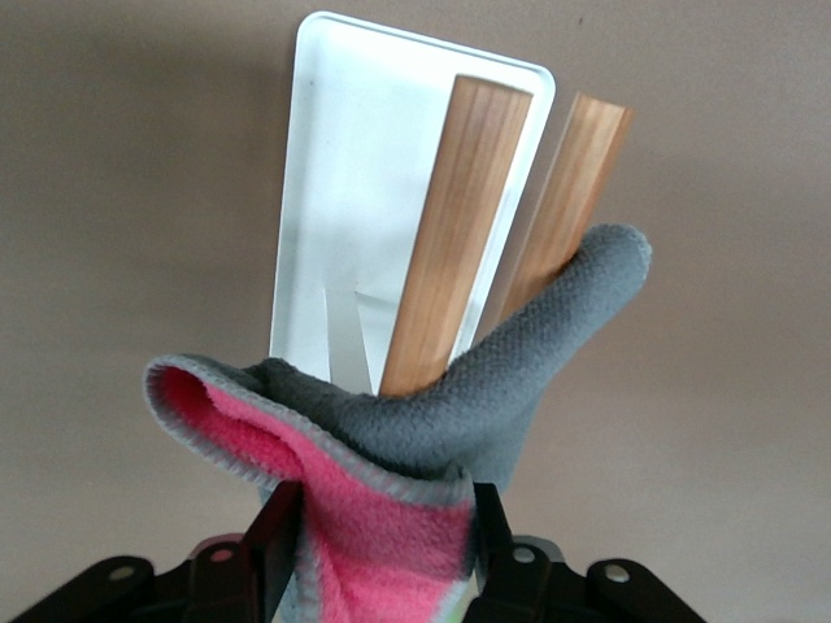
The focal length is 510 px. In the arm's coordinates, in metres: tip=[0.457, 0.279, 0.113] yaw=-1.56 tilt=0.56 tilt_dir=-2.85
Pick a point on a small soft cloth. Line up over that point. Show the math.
Small soft cloth: pixel (387, 467)
Spot straight below the gripper: (359, 314)
Gap right in the image ≈ 0.000 m
Gap up in the image ≈ 0.050 m (as if seen from straight overhead; perspective puts the point's pixel below the landing spot)
Image right, in the arm's axes = (cos(yaw), sin(yaw)) = (cos(-1.56), sin(-1.56)) = (0.011, -1.000)
Image up, in the arm's axes = (-sin(yaw), cos(yaw)) = (1.000, 0.011)
Move = gap right × image right + gap up × image up = 0.000 × (0.011, -1.000) + 0.050 × (1.000, 0.011) = (0.050, 0.001) m
New position = tip + move = (0.457, 0.279) + (0.050, 0.001) = (0.507, 0.280) m
Length of the move = √(0.050² + 0.001²) = 0.050 m
Lined up already (within 0.02 m)? 0.050 ≥ 0.02, so no
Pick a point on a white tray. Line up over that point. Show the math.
White tray: pixel (370, 90)
Spot straight below the gripper: (359, 314)
Gap right in the image ≈ 0.013 m
Gap up in the image ≈ 0.104 m
Image right, in the arm's axes = (cos(yaw), sin(yaw)) = (cos(-1.56), sin(-1.56)) = (0.011, -1.000)
Image up, in the arm's axes = (-sin(yaw), cos(yaw)) = (1.000, 0.011)
Move = gap right × image right + gap up × image up = 0.013 × (0.011, -1.000) + 0.104 × (1.000, 0.011) = (0.104, -0.012) m
New position = tip + move = (0.457, 0.279) + (0.104, -0.012) = (0.561, 0.267) m
Length of the move = √(0.104² + (-0.012)²) = 0.105 m
Lined up already (within 0.02 m)? 0.105 ≥ 0.02, so no
